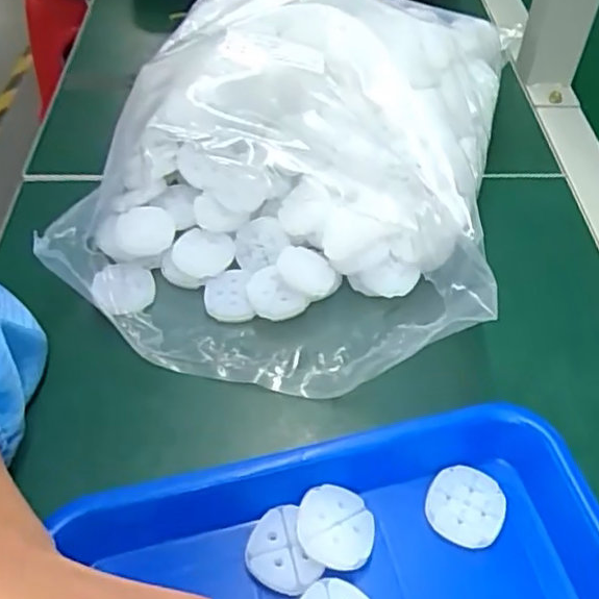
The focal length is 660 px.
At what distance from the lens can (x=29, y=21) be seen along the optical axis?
136.3cm

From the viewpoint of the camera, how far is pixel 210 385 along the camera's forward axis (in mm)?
366

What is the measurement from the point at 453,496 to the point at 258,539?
92 millimetres

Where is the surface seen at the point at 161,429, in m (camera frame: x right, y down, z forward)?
(-0.071, 0.068, 0.352)

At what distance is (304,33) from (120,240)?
17.8 cm

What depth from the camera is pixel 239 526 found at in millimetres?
310

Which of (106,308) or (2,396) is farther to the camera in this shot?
(106,308)

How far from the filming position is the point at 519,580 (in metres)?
0.294

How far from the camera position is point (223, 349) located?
14.93 inches

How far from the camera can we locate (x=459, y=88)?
0.448 meters

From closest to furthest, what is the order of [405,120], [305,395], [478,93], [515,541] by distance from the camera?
[515,541]
[305,395]
[405,120]
[478,93]

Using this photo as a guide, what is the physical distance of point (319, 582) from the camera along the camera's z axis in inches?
11.25

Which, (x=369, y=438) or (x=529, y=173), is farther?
(x=529, y=173)

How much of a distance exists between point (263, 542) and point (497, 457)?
0.387ft

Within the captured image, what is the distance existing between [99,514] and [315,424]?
114mm

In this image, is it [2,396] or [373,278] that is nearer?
[2,396]

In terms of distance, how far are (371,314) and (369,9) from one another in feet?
0.748

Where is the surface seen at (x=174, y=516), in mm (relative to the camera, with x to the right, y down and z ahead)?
(-56, 97, 306)

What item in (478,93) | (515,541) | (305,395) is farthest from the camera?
(478,93)

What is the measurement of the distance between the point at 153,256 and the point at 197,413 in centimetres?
11.2

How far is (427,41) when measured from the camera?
44.9 cm

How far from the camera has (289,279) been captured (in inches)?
15.30

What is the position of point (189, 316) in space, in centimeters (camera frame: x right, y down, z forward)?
(-6.7, 1.0, 40.4)
